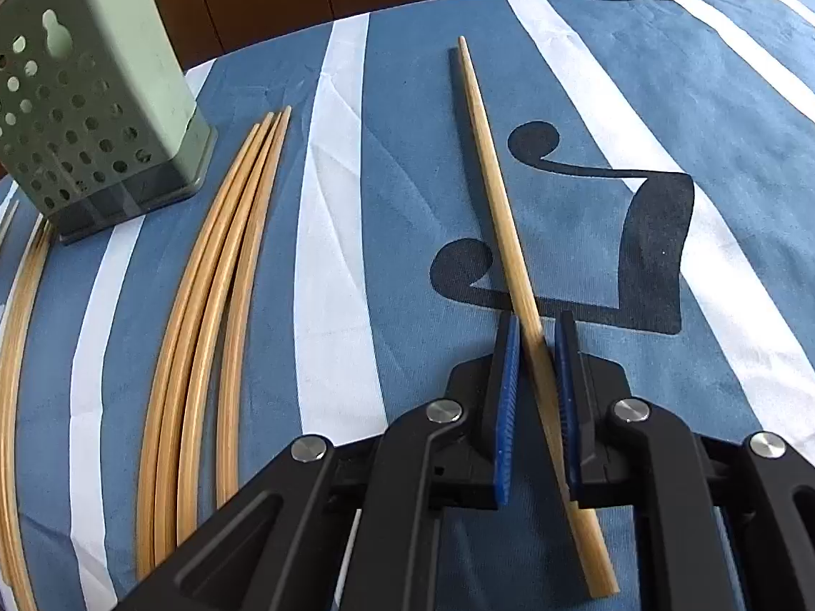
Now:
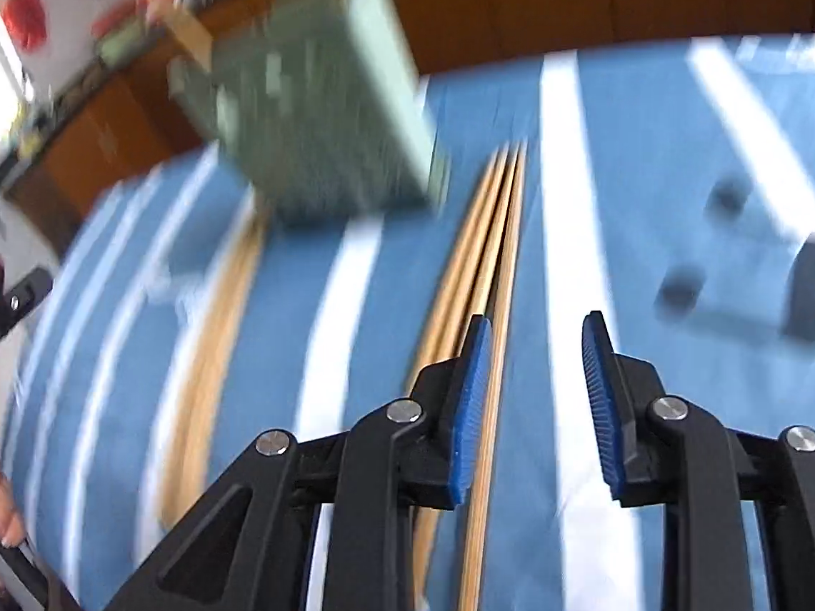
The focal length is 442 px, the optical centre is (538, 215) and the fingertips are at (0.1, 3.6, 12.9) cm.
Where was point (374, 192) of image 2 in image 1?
[133, 180]
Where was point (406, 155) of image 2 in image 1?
[153, 131]
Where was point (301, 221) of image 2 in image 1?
[75, 228]
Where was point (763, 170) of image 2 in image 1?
[583, 107]
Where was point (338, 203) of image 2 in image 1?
[103, 199]
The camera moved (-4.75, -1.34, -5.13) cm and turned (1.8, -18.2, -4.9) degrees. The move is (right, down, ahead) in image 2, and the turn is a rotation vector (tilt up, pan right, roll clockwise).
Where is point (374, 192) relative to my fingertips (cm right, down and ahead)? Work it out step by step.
Match in image 1: (133, 180)
Lens distortion: too large to triangulate
Depth ≈ 24.8 cm
Right of the camera ≈ -9.6 cm
Down from the camera ≈ -1.4 cm
Offset = (right, down, depth) − fingertips = (-9.6, -1.4, 24.8) − (0.1, 3.6, 12.9) = (-9.7, -5.0, 11.9) cm
Between the fingers? no
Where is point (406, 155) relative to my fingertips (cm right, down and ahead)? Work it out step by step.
Match in image 1: (153, 131)
Lens distortion: too large to triangulate
Depth ≈ 23.1 cm
Right of the camera ≈ -7.1 cm
Down from the camera ≈ -3.3 cm
Offset = (right, down, depth) − fingertips = (-7.1, -3.3, 23.1) − (0.1, 3.6, 12.9) = (-7.2, -6.9, 10.2) cm
Between the fingers? no
